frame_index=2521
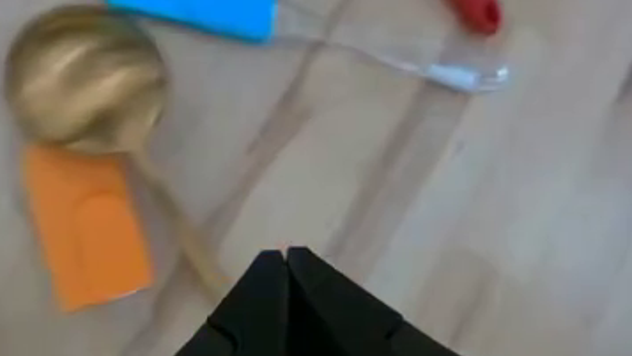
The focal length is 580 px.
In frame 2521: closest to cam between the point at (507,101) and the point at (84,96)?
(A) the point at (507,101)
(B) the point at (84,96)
B
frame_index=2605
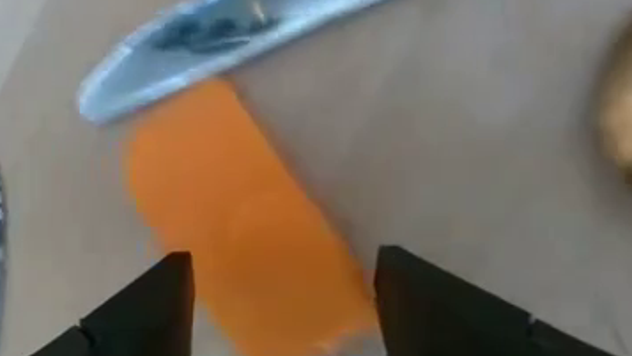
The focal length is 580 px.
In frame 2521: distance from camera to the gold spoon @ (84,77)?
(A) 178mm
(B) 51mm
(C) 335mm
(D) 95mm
A
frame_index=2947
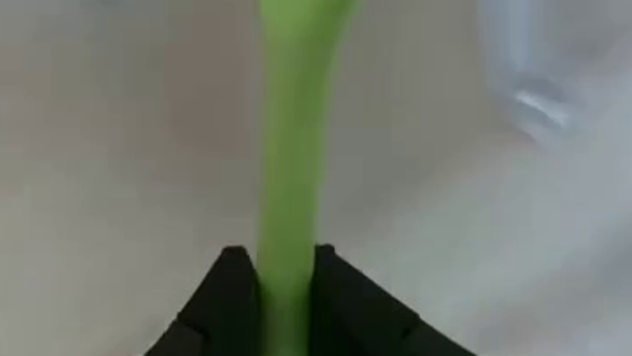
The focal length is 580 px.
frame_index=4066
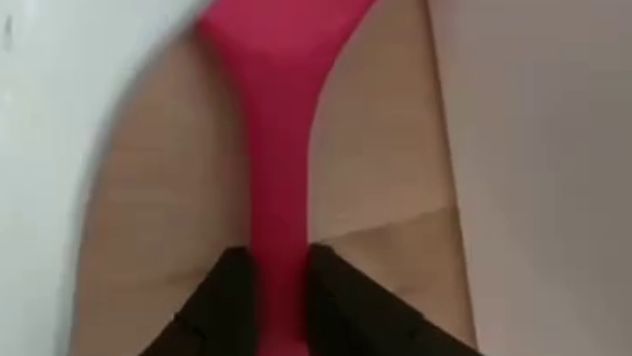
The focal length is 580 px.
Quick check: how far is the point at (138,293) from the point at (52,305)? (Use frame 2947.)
20mm
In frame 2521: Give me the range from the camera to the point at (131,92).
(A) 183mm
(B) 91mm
A
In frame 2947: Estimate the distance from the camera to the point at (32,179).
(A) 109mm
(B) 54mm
A
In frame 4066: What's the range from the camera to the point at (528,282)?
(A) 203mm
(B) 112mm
B
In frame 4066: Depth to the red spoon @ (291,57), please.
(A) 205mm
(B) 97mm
B
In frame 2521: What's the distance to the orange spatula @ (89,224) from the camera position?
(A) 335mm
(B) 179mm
B
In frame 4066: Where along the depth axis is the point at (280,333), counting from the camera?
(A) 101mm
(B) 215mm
A
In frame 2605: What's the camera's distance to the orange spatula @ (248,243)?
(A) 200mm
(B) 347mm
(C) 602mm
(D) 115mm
D
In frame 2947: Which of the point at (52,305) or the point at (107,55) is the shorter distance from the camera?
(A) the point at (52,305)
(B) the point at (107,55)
B
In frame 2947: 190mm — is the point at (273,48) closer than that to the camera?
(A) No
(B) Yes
B
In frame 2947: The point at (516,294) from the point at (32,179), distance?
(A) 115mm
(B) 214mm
A
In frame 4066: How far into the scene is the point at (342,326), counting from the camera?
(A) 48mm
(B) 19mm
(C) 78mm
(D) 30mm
C
